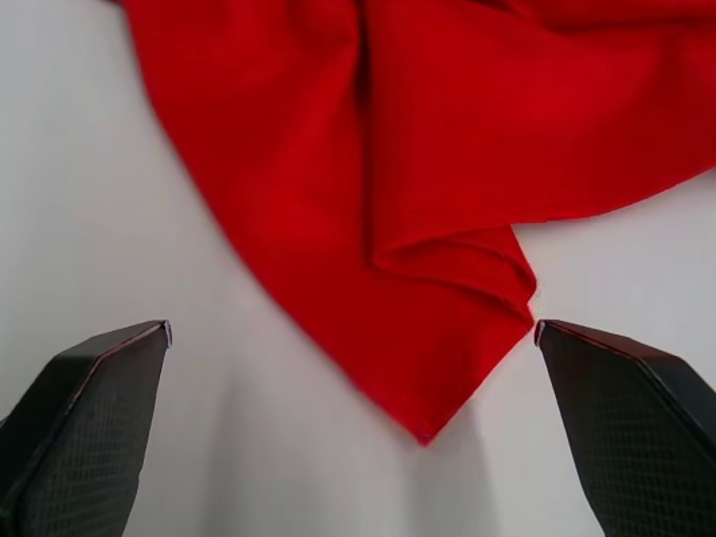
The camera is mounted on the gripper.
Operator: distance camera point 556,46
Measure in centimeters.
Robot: About 15.9 centimetres
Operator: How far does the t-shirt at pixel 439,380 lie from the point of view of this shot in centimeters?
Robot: About 12.1 centimetres
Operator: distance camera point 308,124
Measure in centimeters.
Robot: About 13.8 centimetres
